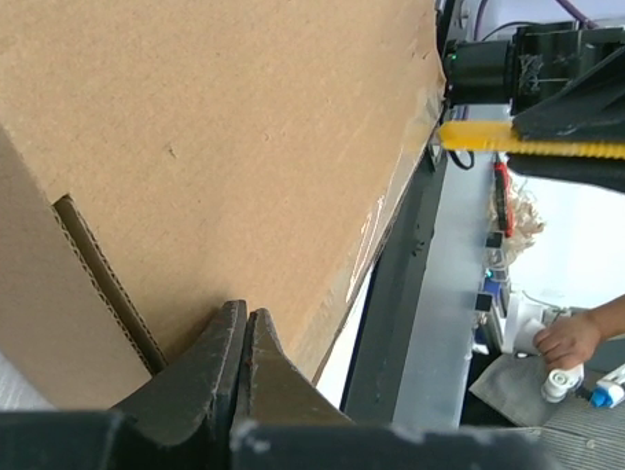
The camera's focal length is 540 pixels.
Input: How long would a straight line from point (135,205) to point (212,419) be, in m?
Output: 0.062 meters or so.
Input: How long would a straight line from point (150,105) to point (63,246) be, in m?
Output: 0.039 meters or so.
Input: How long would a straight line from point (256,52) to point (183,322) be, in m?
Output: 0.083 meters or so.
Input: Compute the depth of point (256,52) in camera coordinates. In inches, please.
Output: Depth: 6.4 inches.
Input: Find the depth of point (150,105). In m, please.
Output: That's 0.122 meters.
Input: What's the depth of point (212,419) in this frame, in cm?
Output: I'd estimate 7.2 centimeters.
